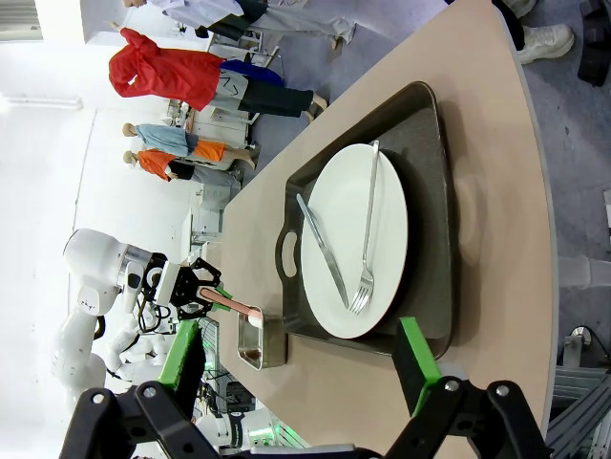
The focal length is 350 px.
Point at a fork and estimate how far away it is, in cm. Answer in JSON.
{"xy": [366, 286], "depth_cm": 42.4}
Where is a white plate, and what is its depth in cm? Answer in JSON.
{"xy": [338, 201], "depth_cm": 50.7}
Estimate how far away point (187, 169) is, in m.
4.53
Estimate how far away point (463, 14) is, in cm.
31.1
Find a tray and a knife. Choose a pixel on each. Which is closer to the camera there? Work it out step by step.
Tray: at (406, 126), depth ≈ 40.0 cm
Knife: at (310, 219), depth ≈ 55.6 cm
Compare the depths: 40.0 < 55.6
Closer to the camera: tray
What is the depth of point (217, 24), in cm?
177.4
